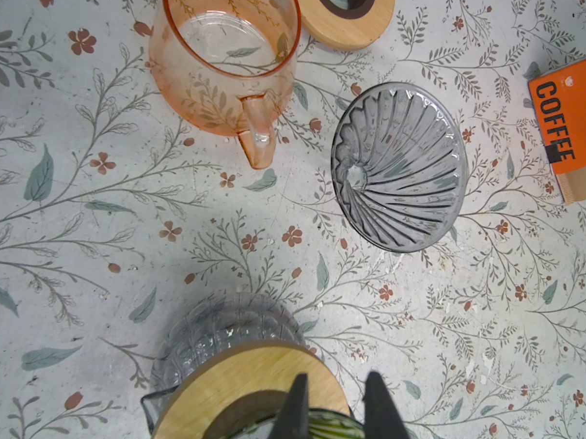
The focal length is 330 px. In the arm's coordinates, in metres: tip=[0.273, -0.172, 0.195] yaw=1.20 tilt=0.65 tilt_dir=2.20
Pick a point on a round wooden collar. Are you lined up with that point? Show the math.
Round wooden collar: pixel (260, 366)
Where the gripper would land if lowered vertically: (246, 289)
Error right in the picture: about -0.008 m (as if seen from straight overhead; perspective puts the point's pixel right of the landing spot)
Error up in the picture: about -0.019 m
Picture right, in the arm's axes = (cos(yaw), sin(yaw)) = (cos(1.20), sin(1.20)) = (0.362, 0.932)
Picture up, in the arm's axes = (-sin(yaw), cos(yaw)) = (-0.932, 0.362)
Move = error right * picture right + error up * picture up = -0.008 * (0.362, 0.932) + (-0.019) * (-0.932, 0.362) = (0.015, -0.014) m
Goal = tip + move = (0.273, -0.172) + (0.015, -0.014) = (0.288, -0.186) m
Distance to move = sqrt(0.015^2 + (-0.014)^2) = 0.021 m
Lined up (within 0.02 m)? 0.021 >= 0.02, so no
